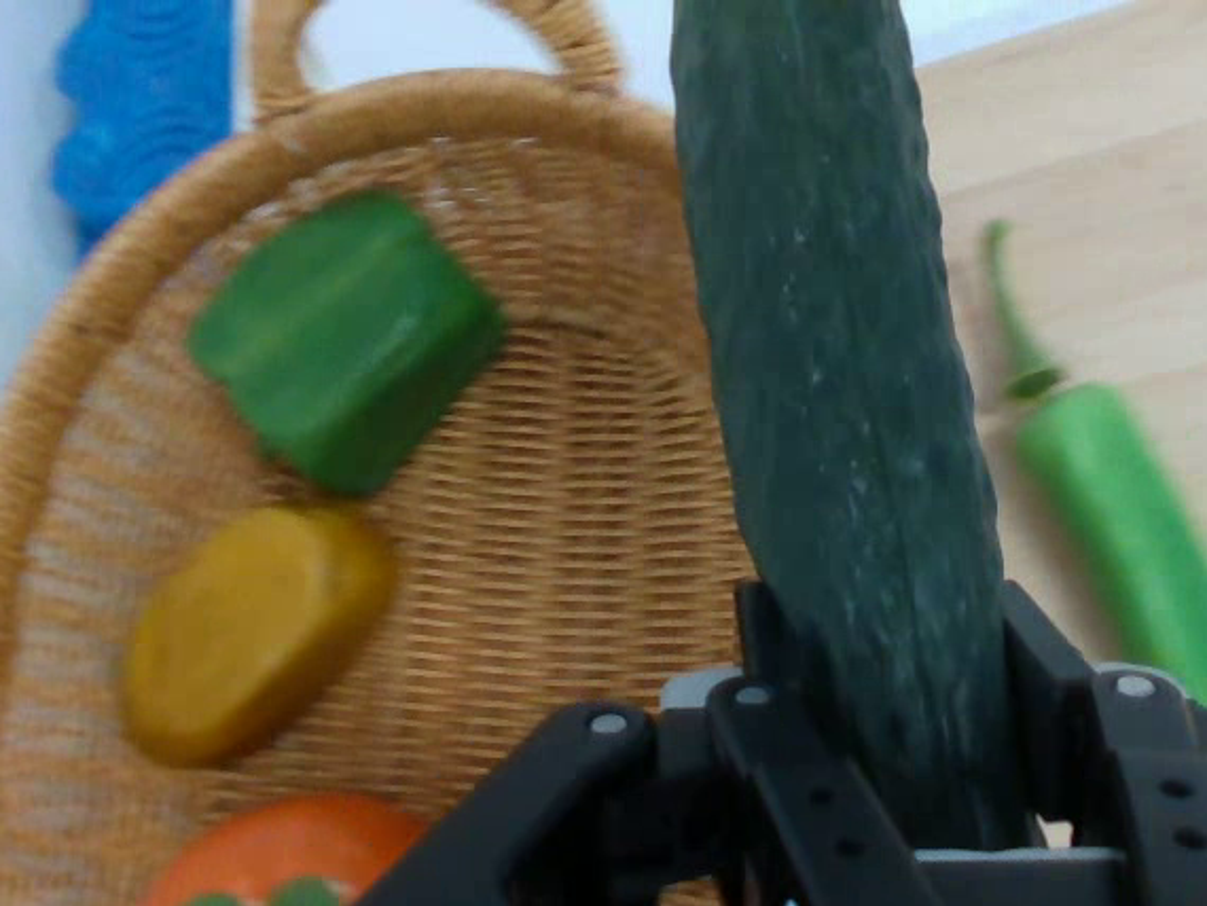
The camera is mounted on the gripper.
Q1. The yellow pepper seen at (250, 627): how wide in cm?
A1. Around 5.8 cm.

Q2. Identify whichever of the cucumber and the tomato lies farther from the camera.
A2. The tomato.

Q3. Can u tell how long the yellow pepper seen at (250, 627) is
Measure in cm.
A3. Around 8.6 cm.

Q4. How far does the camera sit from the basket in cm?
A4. Around 38.5 cm.

